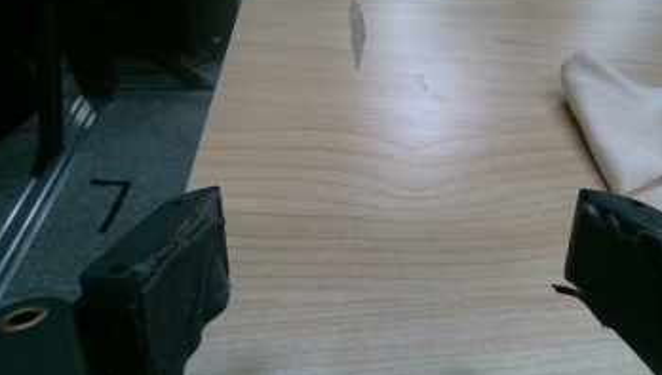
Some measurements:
Prompt: Which is further into the scene, the surface at [307, 98] or the surface at [204, 193]? Return JSON.
Response: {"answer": "surface at [307, 98]"}

Prompt: What depth does the camera see the surface at [295, 67] at? I need it in cm. Return JSON.
Response: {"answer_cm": 22.2}

Prompt: In this picture, how far from the camera is the surface at [518, 297]? I need it in cm. Return JSON.
Response: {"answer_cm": 13.0}

Prompt: How far does the camera sit from the surface at [508, 189]? I need it in cm. Return JSON.
Response: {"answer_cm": 16.5}

